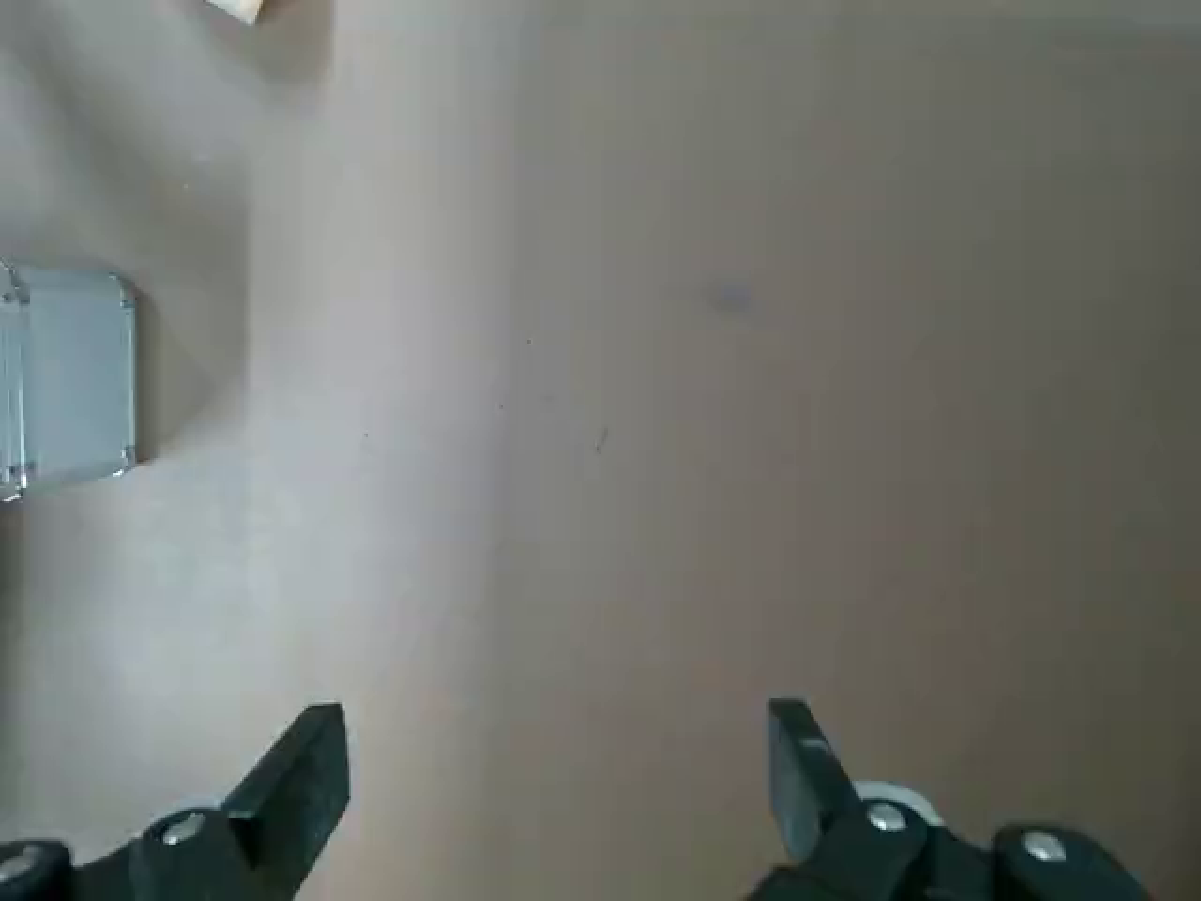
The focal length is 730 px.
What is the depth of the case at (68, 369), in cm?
53.7
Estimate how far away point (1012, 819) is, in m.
0.607
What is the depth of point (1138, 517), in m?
0.562
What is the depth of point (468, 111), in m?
0.552
